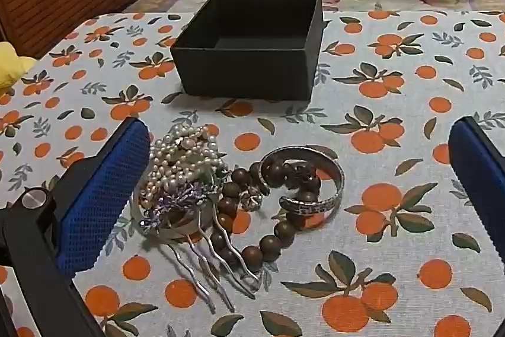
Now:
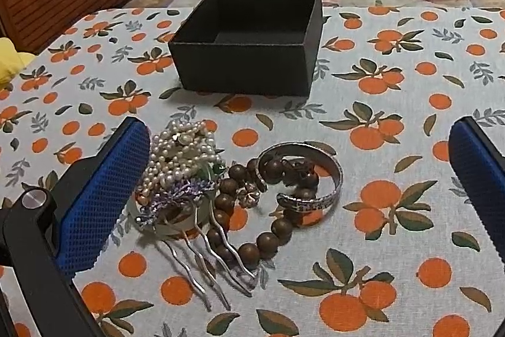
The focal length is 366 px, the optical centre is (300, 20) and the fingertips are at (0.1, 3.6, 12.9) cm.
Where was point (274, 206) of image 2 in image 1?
[277, 209]
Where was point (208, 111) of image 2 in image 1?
[210, 116]
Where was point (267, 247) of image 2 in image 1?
[269, 249]
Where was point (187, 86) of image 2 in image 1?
[188, 91]
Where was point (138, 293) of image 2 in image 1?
[143, 297]
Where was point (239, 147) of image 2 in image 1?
[241, 151]
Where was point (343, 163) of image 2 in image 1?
[344, 167]
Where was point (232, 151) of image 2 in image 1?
[234, 155]
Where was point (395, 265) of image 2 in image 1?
[396, 267]
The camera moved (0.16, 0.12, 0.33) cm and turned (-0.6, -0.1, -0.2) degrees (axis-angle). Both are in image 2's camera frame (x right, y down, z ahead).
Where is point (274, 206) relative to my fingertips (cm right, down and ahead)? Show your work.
Same point in image 1: (277, 209)
Lens distortion: too large to triangulate
Depth ≈ 22.9 cm
Right of the camera ≈ -1.7 cm
Down from the camera ≈ 12.8 cm
Offset = (right, down, depth) − fingertips = (-1.7, 12.8, 22.9) − (0.1, 3.6, 12.9) = (-1.8, 9.2, 10.0) cm
If I closed now, would that point be between the fingertips? no
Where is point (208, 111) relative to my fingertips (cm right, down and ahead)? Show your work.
Same point in image 1: (210, 116)
Lens distortion: small
With the camera's turn undone = (210, 116) rotated by (0.6, 0.1, 0.2) degrees = (211, 112)
Parallax in x = 211 − 208 = 3 px, too small to triangulate
Depth ≈ 32.1 cm
Right of the camera ≈ -8.3 cm
Down from the camera ≈ 8.4 cm
Offset = (right, down, depth) − fingertips = (-8.3, 8.4, 32.1) − (0.1, 3.6, 12.9) = (-8.4, 4.8, 19.2) cm
If I closed now, would that point be between the fingertips? no
